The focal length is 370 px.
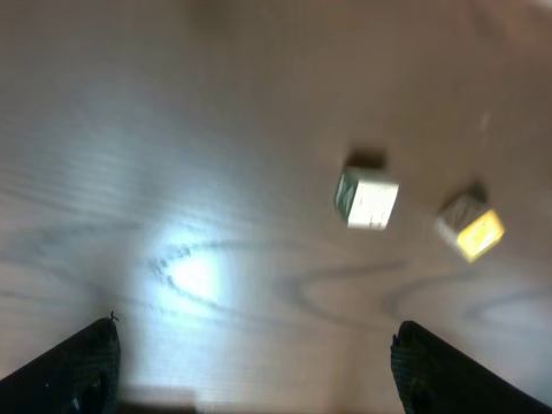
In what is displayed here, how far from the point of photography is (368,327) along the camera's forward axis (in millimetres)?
352

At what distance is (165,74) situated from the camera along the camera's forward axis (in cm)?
22.2

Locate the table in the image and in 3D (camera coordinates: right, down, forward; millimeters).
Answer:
(188,274), at (-68, 52, 286)

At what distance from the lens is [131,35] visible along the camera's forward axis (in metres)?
0.210

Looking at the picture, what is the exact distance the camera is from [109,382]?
8.9cm

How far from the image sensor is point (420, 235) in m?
0.317

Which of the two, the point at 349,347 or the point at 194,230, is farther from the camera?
the point at 349,347

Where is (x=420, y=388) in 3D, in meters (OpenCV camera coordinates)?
(0.031, 0.040, 0.083)

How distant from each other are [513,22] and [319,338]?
0.286 metres

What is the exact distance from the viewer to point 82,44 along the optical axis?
0.676 ft

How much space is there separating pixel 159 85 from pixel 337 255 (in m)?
0.187

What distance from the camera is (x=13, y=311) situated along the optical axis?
0.879 ft

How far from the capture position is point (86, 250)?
25.9 centimetres

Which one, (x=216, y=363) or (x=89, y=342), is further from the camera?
(x=216, y=363)

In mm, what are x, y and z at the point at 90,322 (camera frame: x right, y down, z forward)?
(-147, 91, 286)

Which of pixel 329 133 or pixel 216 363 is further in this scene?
pixel 216 363

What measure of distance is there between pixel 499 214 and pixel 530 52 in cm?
12.9

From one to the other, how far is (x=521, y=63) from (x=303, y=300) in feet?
0.789
